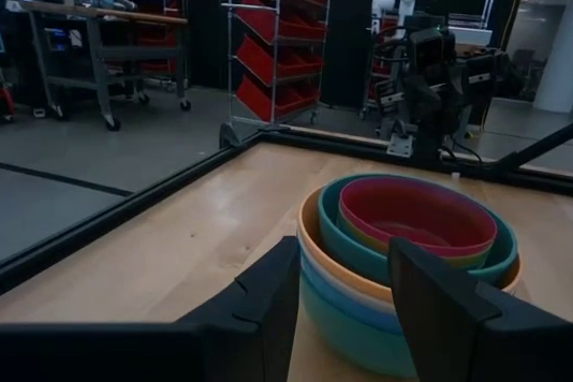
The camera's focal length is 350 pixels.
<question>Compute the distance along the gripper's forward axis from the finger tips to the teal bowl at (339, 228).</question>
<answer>about 13.5 centimetres</answer>
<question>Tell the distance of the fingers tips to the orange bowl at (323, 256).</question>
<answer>about 11.9 centimetres</answer>
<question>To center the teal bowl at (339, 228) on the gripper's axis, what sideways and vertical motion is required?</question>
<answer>right: 0.7 centimetres, down: 5.7 centimetres</answer>
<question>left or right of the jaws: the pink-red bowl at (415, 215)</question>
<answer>right</answer>
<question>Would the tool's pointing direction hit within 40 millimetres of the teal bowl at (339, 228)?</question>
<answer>no</answer>
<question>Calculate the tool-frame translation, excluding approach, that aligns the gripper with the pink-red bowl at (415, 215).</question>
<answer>right: 8.4 centimetres, down: 7.8 centimetres</answer>
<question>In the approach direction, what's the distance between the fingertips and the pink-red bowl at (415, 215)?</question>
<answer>about 20.7 centimetres</answer>
